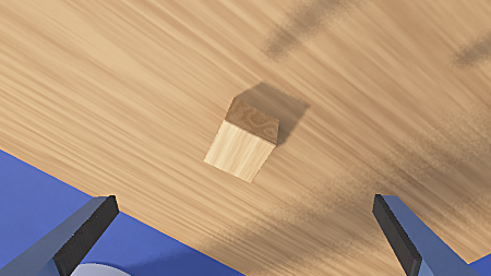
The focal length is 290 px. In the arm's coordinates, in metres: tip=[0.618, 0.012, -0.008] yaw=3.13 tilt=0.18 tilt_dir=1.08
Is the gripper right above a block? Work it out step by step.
Block: at (243, 141)
Where the gripper would land: (265, 105)
Gap right in the image ~ -0.010 m
Gap up in the image ~ -0.008 m
Image right, in the arm's axes = (cos(yaw), sin(yaw)) = (cos(3.13), sin(3.13)) = (-1.000, 0.012)
Image up, in the arm's axes = (-sin(yaw), cos(yaw)) = (-0.012, -1.000)
Move = gap right * image right + gap up * image up = -0.010 * (-1.000, 0.012) + (-0.008) * (-0.012, -1.000) = (0.010, 0.008) m
Goal = tip + move = (0.618, 0.012) + (0.010, 0.008) = (0.628, 0.020) m
Distance to move = sqrt(0.010**2 + 0.008**2) = 0.013 m
Lined up (within 0.02 m)? 0.013 < 0.02, so yes
